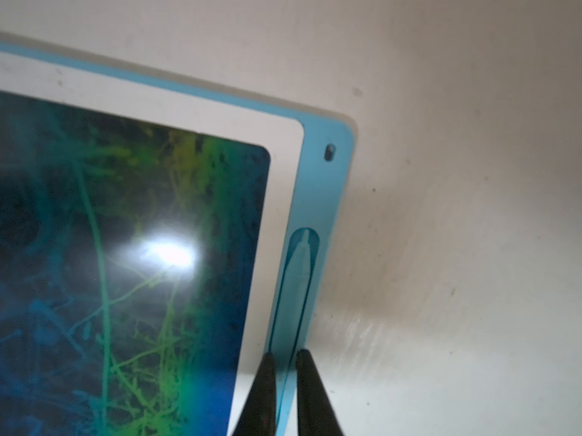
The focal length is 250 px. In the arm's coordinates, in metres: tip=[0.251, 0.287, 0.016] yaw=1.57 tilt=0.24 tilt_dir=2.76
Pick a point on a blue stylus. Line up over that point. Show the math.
Blue stylus: pixel (298, 283)
Going straight down, the gripper lands at: (278, 350)
Error right in the picture ≈ 0.007 m
Error up in the picture ≈ 0.029 m
Picture right, in the arm's axes = (cos(yaw), sin(yaw)) = (cos(1.57), sin(1.57)) = (0.001, 1.000)
Picture up, in the arm's axes = (-sin(yaw), cos(yaw)) = (-1.000, 0.001)
Move = error right × picture right + error up × picture up = 0.007 × (0.001, 1.000) + 0.029 × (-1.000, 0.001) = (-0.029, 0.007) m
New position = tip + move = (0.251, 0.287) + (-0.029, 0.007) = (0.222, 0.294) m
Distance to move = √((-0.029)² + 0.007²) = 0.030 m
Lined up to begin with (within 0.02 m)? 0.030 ≥ 0.02, so no
